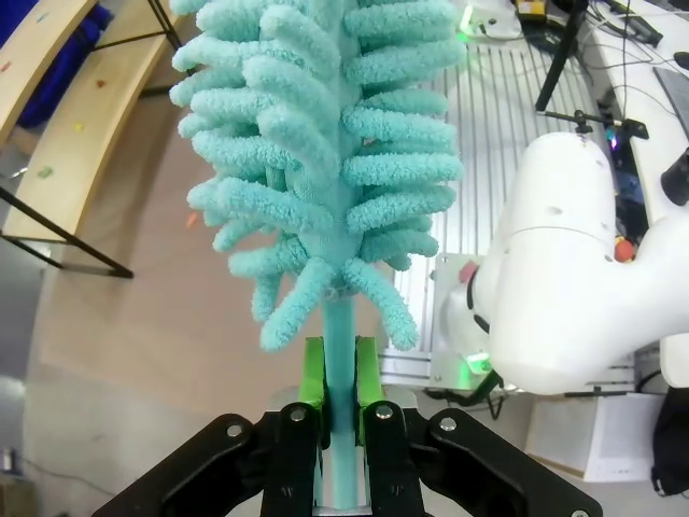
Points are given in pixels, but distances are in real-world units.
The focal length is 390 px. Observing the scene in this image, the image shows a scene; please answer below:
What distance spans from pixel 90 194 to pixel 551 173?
56.4 cm

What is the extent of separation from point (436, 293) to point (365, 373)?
0.572 meters

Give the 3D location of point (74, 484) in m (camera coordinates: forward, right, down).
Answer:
(0.621, -0.608, 0.490)

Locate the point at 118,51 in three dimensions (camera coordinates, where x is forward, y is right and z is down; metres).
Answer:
(0.562, -0.423, -0.397)

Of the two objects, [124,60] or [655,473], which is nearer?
[124,60]

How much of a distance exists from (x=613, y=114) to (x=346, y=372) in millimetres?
915

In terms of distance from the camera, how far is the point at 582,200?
0.290m

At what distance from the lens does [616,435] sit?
0.751m

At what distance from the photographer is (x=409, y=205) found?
100 mm

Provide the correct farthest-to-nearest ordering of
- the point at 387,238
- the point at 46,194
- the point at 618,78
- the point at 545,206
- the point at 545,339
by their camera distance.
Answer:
the point at 618,78
the point at 46,194
the point at 545,206
the point at 545,339
the point at 387,238

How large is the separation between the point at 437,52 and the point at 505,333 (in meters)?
0.265

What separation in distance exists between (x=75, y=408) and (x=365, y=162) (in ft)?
2.506

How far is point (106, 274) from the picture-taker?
1.939 feet

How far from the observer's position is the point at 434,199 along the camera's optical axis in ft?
0.337

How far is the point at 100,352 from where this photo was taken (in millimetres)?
548

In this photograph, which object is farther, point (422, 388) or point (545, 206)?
point (422, 388)

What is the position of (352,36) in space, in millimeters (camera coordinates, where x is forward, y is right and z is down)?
(83, 1, -55)

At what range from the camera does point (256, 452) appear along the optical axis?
9.3cm

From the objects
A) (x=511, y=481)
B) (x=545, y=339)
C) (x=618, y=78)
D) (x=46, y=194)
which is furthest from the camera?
(x=618, y=78)

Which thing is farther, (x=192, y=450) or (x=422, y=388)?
(x=422, y=388)

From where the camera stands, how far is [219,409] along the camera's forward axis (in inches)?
20.07

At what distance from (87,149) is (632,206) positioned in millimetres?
1001

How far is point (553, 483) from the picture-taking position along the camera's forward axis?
0.075 metres
